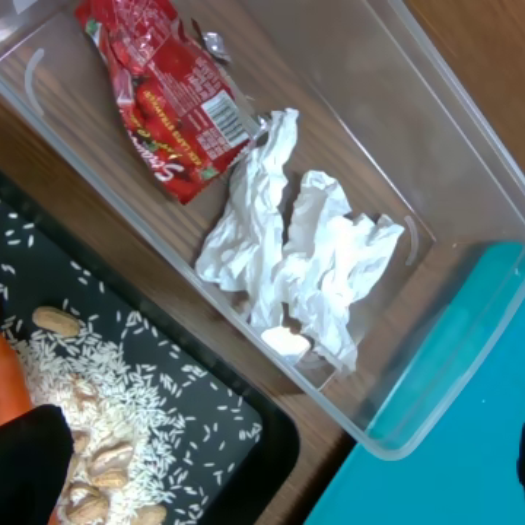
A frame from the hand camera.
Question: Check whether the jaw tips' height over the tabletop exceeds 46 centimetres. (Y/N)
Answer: N

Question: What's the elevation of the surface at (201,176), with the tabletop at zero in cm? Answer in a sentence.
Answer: Measured up from the tabletop, the surface at (201,176) is at 3.8 centimetres.

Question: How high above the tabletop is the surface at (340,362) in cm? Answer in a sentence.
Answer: Relative to the tabletop, the height of the surface at (340,362) is 1.8 centimetres.

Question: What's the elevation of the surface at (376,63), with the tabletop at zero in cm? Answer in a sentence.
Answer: The surface at (376,63) is 6.4 centimetres above the tabletop.

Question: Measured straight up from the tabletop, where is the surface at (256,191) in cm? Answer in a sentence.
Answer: Measured up from the tabletop, the surface at (256,191) is at 2.1 centimetres.

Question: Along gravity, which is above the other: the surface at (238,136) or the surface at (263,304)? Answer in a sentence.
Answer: The one that's higher is the surface at (238,136).

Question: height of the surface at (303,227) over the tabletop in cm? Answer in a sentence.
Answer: Relative to the tabletop, the height of the surface at (303,227) is 2.0 centimetres.

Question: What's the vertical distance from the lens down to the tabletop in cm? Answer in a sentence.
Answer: The lens's height over the tabletop is 30.7 centimetres.

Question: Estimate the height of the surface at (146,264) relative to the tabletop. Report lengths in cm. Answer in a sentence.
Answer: Measured up from the tabletop, the surface at (146,264) is at 0.0 centimetres.

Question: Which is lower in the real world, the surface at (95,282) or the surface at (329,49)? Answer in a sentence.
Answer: Of the surface at (95,282) and the surface at (329,49), the surface at (95,282) is lower.

